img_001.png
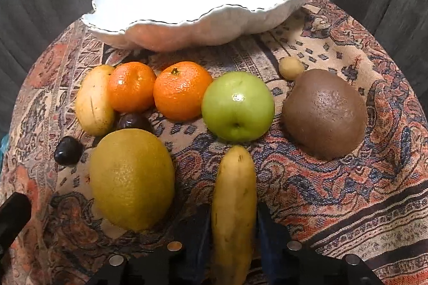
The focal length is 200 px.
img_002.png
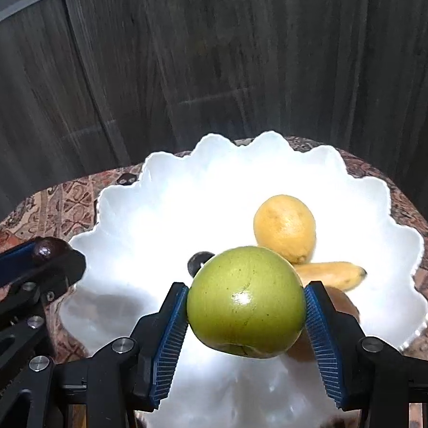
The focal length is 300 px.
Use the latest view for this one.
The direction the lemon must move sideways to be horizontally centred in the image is left.
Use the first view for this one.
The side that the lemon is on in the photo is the left.
